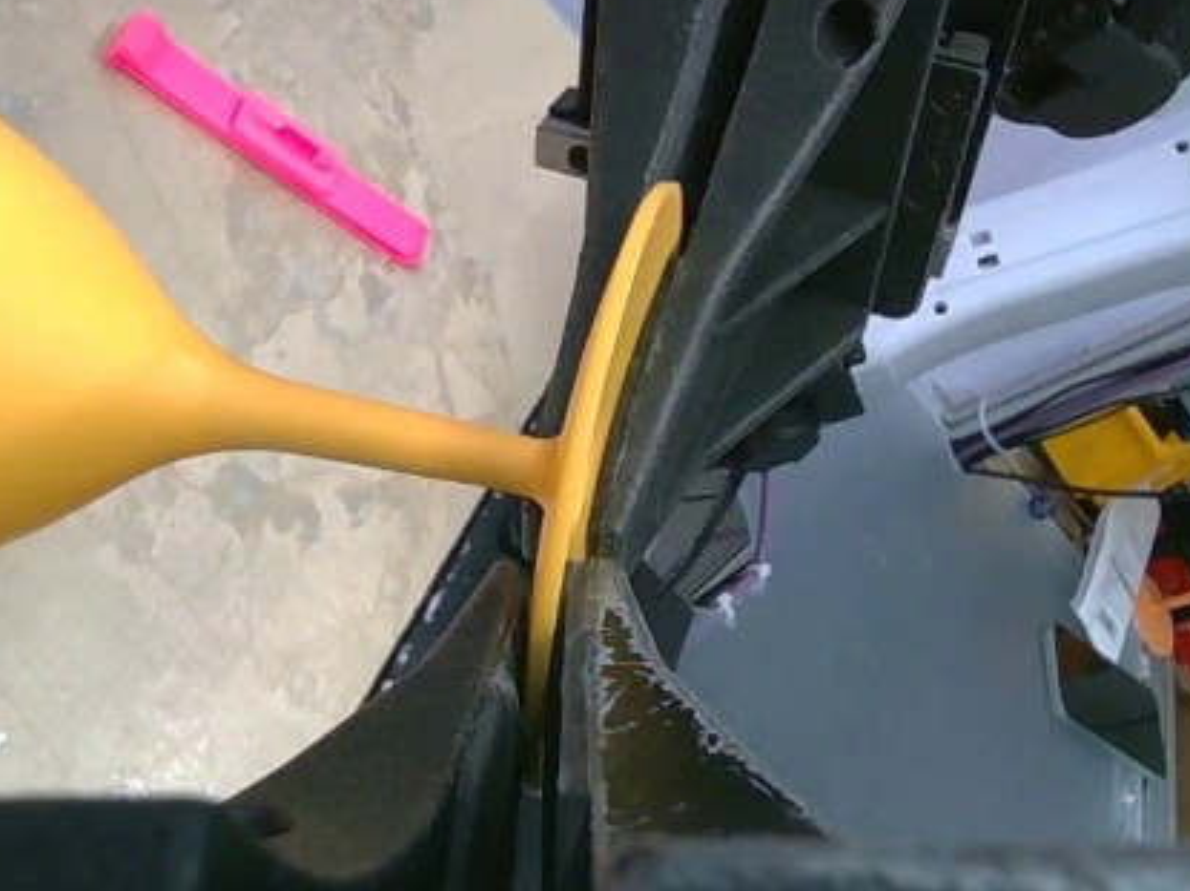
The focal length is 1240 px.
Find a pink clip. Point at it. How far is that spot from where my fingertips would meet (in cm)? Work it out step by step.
Where the fingertips would meet: at (564, 587), depth ≈ 14.8 cm
Pink clip: at (150, 58), depth ≈ 50.4 cm
Ahead = object depth − fingertip depth = 50.4 − 14.8 = 35.6 cm
Right of the fingertips ≈ -18.9 cm
Down from the fingertips ≈ -15.6 cm
Total distance = √(ahead² + right² + down²) = √(35.6² + (-18.9)² + (-15.6)²) = 43.2 cm
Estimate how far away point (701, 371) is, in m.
0.17
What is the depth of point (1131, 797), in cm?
86.1
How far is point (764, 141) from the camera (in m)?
0.17
